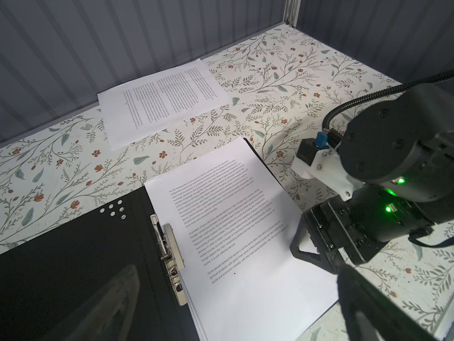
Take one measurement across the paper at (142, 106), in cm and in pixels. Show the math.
True size ≈ 29.5 cm
Edges: (104, 122), (213, 77)
Apparent size = √((213 − 104)² + (122 − 77)²) = 118 px
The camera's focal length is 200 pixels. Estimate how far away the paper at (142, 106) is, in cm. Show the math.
Distance = focal length × true size ÷ apparent size = 200 × 29.5 ÷ 118 = 50.0 cm
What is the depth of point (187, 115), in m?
0.48
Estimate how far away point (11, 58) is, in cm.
40.1
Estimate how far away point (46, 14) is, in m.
0.39
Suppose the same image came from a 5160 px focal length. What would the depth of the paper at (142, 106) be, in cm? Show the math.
Distance = focal length × true size ÷ apparent size = 5160 × 29.5 ÷ 118 = 1290.0 cm
